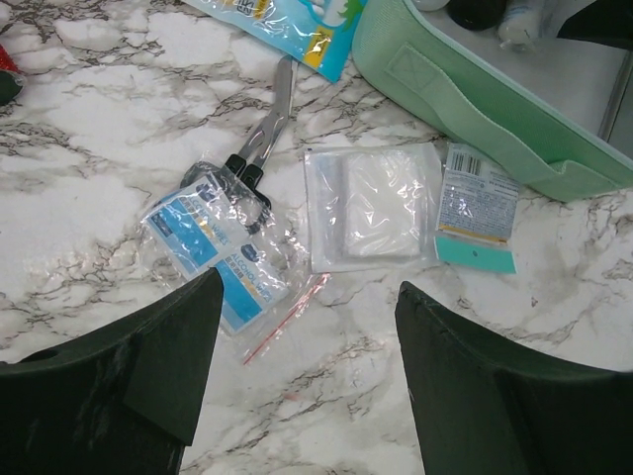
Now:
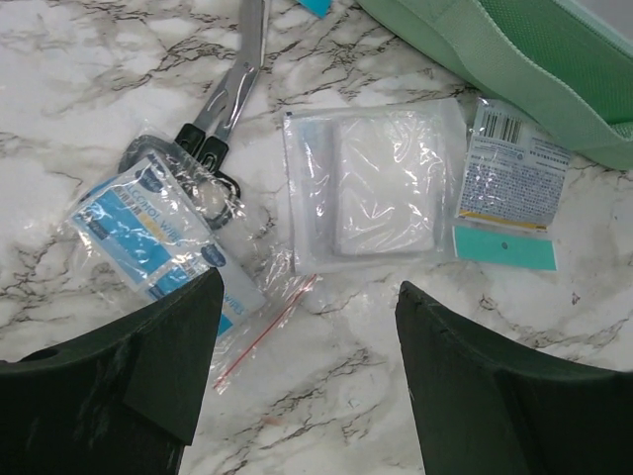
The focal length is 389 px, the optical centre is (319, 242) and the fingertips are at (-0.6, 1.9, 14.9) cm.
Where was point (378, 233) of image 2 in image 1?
[377, 239]
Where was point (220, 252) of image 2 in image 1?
[255, 251]
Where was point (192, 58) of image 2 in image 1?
[238, 108]
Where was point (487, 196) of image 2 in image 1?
[458, 214]
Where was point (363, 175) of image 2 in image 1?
[365, 195]
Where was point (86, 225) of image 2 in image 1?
[156, 225]
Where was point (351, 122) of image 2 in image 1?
[356, 156]
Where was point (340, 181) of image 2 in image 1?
[347, 200]
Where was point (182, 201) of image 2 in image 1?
[228, 210]
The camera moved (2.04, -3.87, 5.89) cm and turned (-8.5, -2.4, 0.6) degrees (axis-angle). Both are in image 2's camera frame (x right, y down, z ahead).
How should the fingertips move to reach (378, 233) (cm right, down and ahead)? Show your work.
Match in image 1: (377, 239)
Lens distortion: small
Without the rotation = (377, 239) rotated by (8.5, 2.4, -0.6) degrees = (394, 180)
Parallax in y = 180 - 233 = -53 px
Pixels from centre = 180 - 242 = -62 px
Depth = (focal length * move down - pixels from centre * move ahead) / parallax = (389 * (-3.87) - (-62) * 5.89) / (-53) = (-1505.43 - (-365.18)) / (-53) = -1140.25 / (-53) = 21.5 cm
Right of the camera = (x - centre x) * depth / focal length = (378 - 319) * 21.5 / 389 = 3.3 cm
Down from the camera = (y - centre y) * depth / focal length = (233 - 242) * 21.5 / 389 = -0.5 cm
Offset = (right, down, depth) - fingertips = (3.3, -0.5, 21.5) - (-0.6, 1.9, 14.9) = (3.9, -2.4, 6.6) cm
If I closed now, would that point be between the fingertips? no
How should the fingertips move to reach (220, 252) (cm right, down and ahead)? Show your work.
Match in image 1: (255, 251)
Lens distortion: small
Without the rotation = (255, 251) rotated by (8.5, 2.4, -0.6) degrees = (271, 194)
Parallax in y = 194 - 252 = -58 px
Pixels from centre = 194 - 242 = -48 px
Depth = (focal length * move down - pixels from centre * move ahead) / parallax = (389 * (-3.87) - (-48) * 5.89) / (-58) = (-1505.43 - (-282.72)) / (-58) = -1222.71 / (-58) = 21.1 cm
Right of the camera = (x - centre x) * depth / focal length = (220 - 319) * 21.1 / 389 = -5.4 cm
Down from the camera = (y - centre y) * depth / focal length = (252 - 242) * 21.1 / 389 = 0.5 cm
Offset = (right, down, depth) - fingertips = (-5.4, 0.5, 21.1) - (-0.6, 1.9, 14.9) = (-4.8, -1.4, 6.2) cm
If I closed now, would that point be between the fingertips? no
